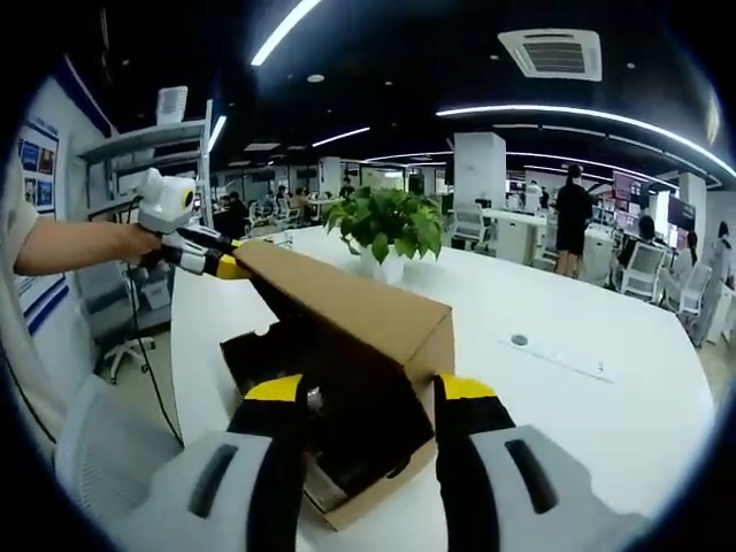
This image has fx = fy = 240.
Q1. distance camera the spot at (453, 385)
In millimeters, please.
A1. The camera is 91 mm from the spot at (453, 385).

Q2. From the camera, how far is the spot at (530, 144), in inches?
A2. About 179.1 in from the camera.

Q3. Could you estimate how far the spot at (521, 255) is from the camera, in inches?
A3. Its depth is about 103.1 in.

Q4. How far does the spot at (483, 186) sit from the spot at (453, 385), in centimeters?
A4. Close to 579.5 cm.

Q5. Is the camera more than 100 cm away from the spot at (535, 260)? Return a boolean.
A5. True

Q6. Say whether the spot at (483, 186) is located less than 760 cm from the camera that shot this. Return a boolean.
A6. True

